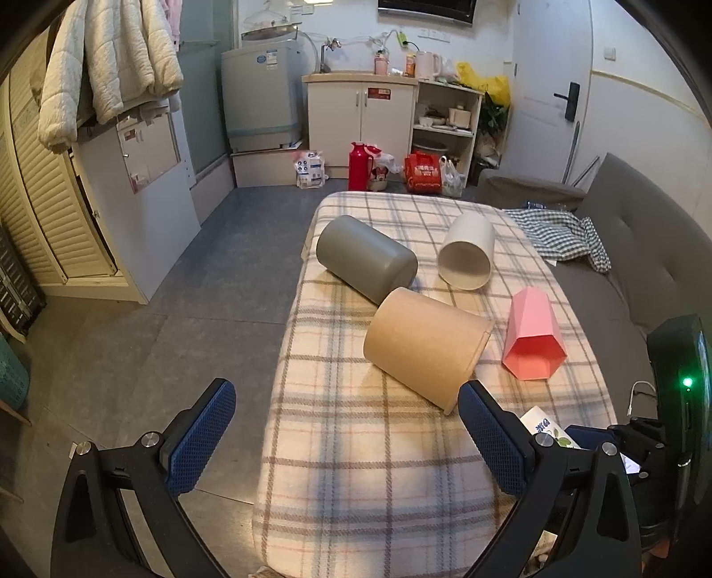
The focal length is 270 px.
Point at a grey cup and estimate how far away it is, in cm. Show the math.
Pixel: (365, 258)
Edge pixels: (347, 284), (384, 234)
Size in pixels = √((384 − 347)² + (284 − 234)²) = 62 px
Real size ≈ 6.8 cm
Depth = focal length × real size / size in pixels = 270 × 6.8 / 62 = 29.6 cm
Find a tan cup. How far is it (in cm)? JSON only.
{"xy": [426, 347], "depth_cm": 18.8}
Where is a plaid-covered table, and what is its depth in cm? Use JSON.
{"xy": [378, 466], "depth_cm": 18.9}
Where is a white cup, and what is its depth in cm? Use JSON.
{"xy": [467, 253], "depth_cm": 32.1}
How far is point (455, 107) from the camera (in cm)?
153.0
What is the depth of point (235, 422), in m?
0.687
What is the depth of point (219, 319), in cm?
94.6
